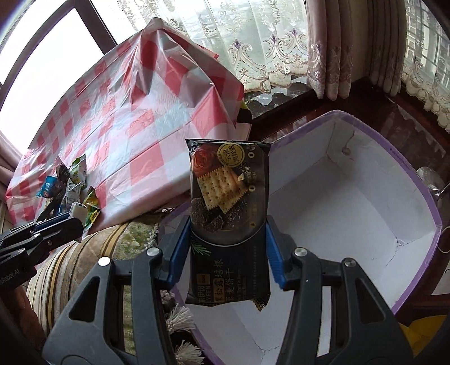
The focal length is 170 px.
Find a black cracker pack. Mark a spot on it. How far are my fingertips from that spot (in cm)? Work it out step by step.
Where the fingertips would meet: at (229, 222), depth ~ 12.9 cm
Black cracker pack: at (228, 171), depth ~ 11.5 cm
Forward = object depth - fingertip depth = 11.5 - 12.9 = -1.4 cm
Right of the fingertips ~ -0.1 cm
Down from the fingertips ~ -3.8 cm
Total distance = sqrt(forward**2 + right**2 + down**2) = sqrt((-1.4)**2 + (-0.1)**2 + (-3.8)**2) = 4.1 cm
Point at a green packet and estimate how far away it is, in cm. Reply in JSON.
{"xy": [91, 202], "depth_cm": 19.8}
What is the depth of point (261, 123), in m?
0.989
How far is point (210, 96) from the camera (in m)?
0.208
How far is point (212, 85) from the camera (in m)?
0.210
